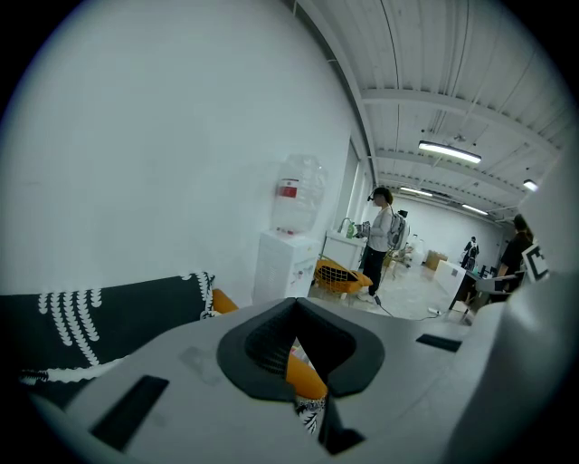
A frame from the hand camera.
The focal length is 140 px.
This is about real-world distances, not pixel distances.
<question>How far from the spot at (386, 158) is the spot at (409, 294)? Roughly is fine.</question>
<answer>A string stretched from the spot at (409, 294) to the spot at (386, 158) would measure 10 feet.</answer>
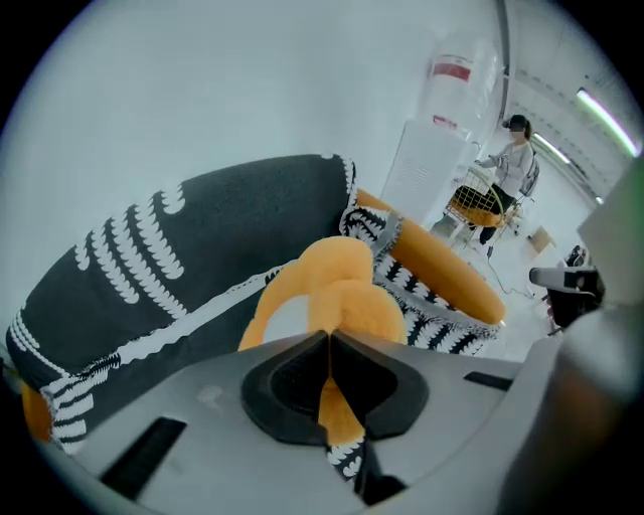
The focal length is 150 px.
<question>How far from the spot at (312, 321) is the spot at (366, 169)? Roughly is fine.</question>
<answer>A string stretched from the spot at (366, 169) to the spot at (312, 321) would measure 2 feet.</answer>
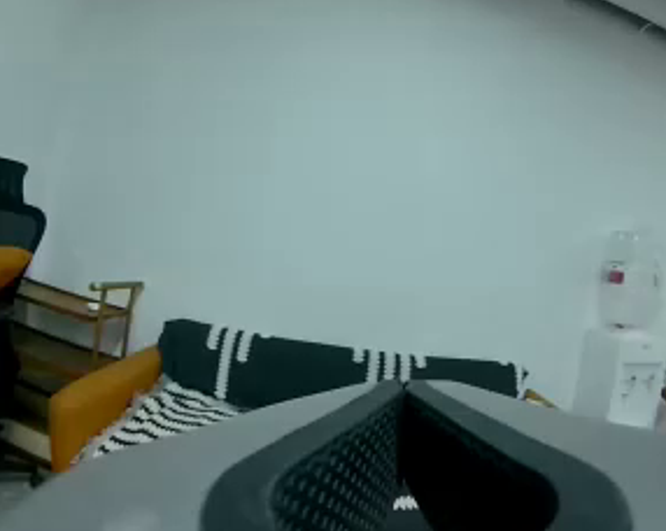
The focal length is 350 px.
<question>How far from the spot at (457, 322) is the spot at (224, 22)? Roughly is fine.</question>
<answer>A string stretched from the spot at (224, 22) to the spot at (457, 322) would measure 6 feet.</answer>
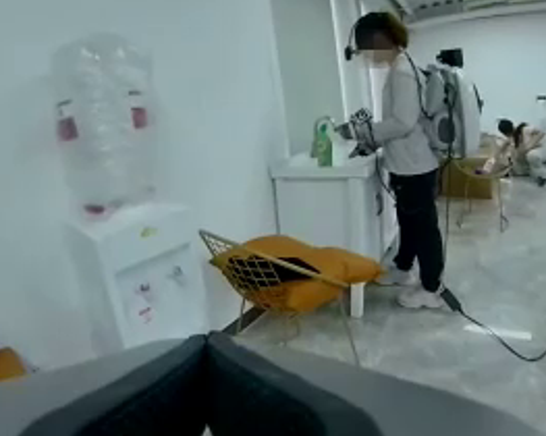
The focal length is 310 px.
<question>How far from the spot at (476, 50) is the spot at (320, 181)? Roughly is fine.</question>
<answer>A string stretched from the spot at (320, 181) to the spot at (476, 50) would measure 16 feet.</answer>
